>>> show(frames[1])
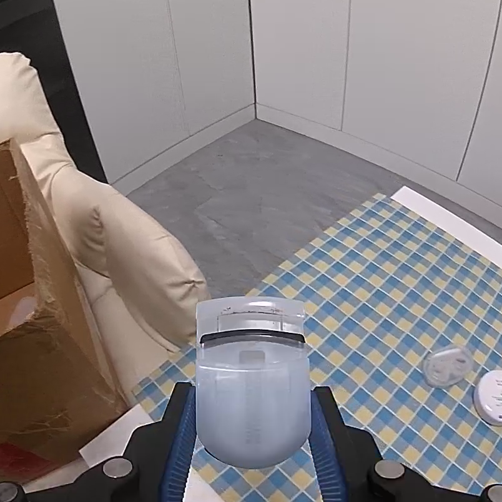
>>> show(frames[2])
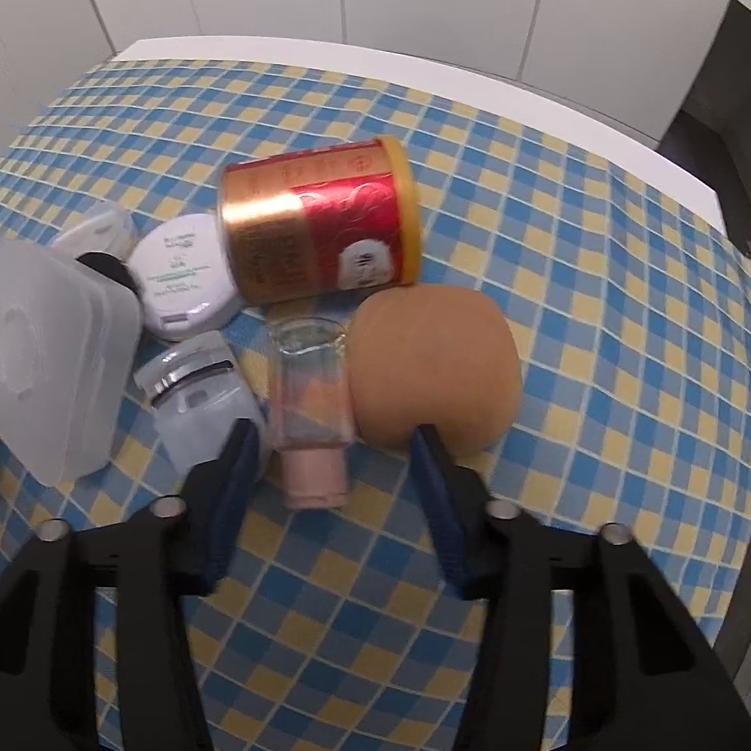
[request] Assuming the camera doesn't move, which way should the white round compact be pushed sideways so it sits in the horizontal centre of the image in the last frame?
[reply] right
